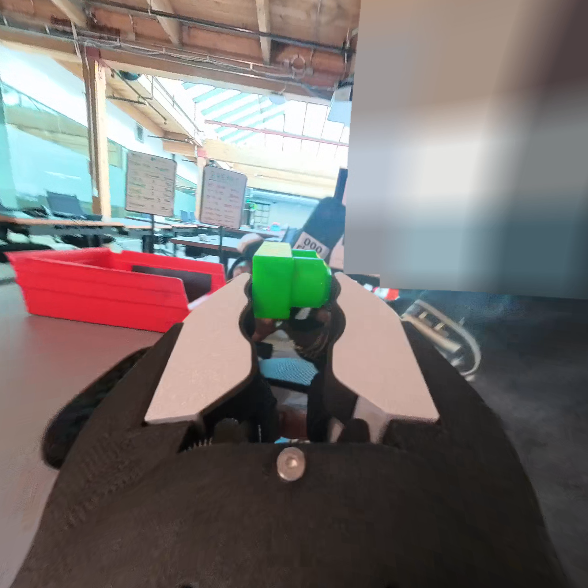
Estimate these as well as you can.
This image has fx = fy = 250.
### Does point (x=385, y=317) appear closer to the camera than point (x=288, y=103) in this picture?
yep

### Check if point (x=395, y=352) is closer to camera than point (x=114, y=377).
yep

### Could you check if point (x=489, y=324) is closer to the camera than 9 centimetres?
nope

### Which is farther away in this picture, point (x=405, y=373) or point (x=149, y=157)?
Point (x=149, y=157) is the farther one.

